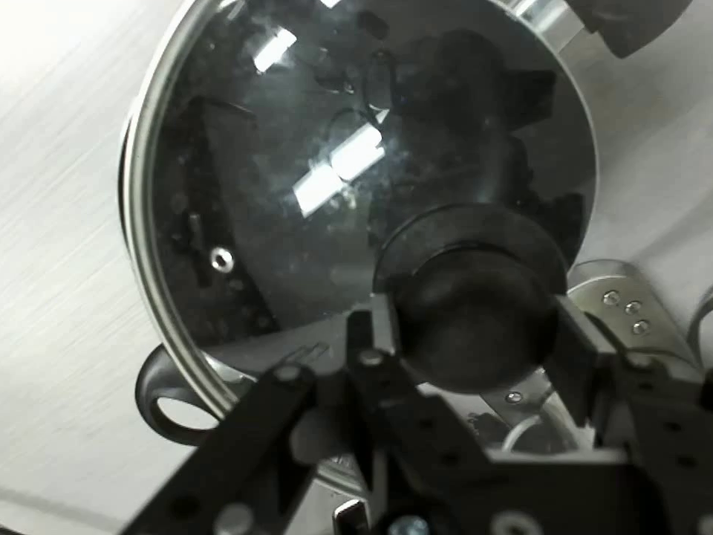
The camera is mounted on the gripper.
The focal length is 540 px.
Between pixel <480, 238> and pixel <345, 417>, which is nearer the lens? pixel <345, 417>
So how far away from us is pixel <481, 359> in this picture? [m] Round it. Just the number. 0.16
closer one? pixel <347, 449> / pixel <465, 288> pixel <347, 449>
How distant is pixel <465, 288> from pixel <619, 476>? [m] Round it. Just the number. 0.07
